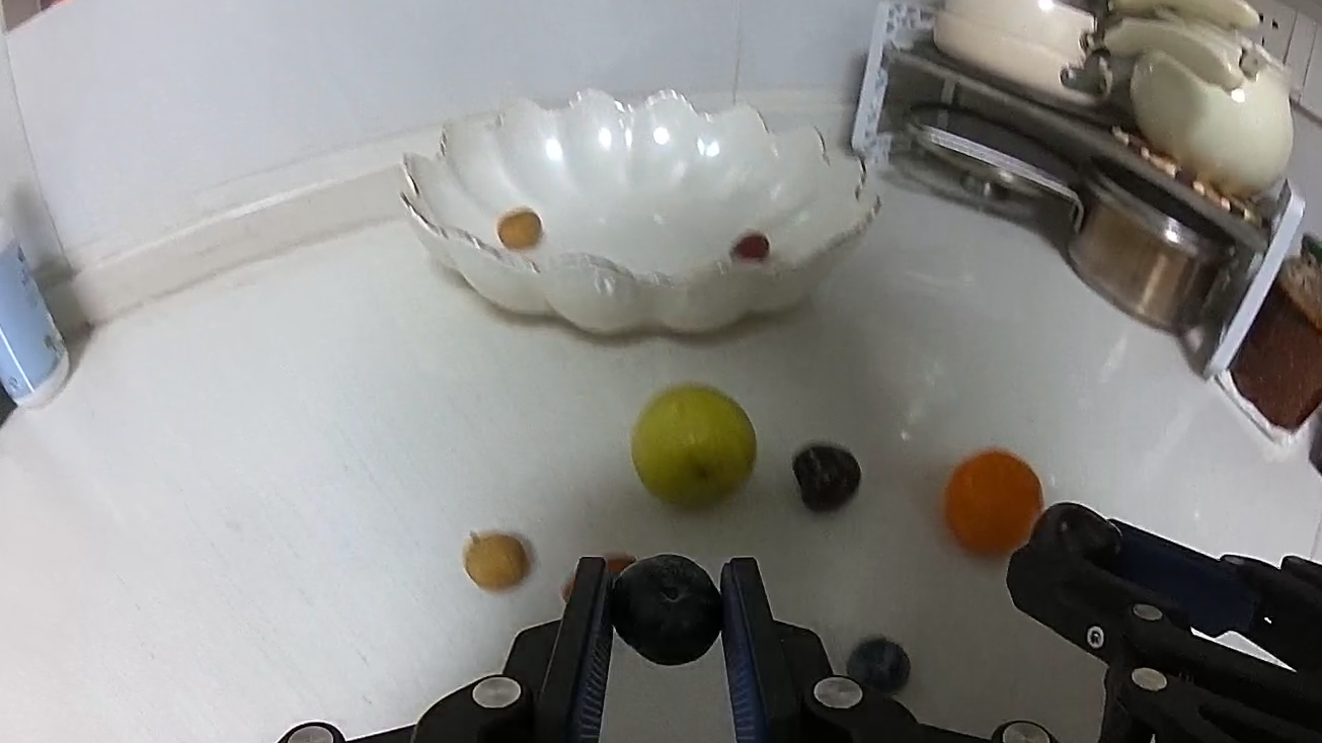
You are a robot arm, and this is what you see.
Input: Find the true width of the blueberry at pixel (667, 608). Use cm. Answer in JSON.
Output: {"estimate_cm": 2.3}
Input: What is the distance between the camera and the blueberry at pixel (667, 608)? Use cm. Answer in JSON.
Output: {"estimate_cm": 11.3}
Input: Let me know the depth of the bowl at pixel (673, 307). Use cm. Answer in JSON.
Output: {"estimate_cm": 28.3}
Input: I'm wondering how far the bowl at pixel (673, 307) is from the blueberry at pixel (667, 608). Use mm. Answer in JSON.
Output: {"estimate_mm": 191}
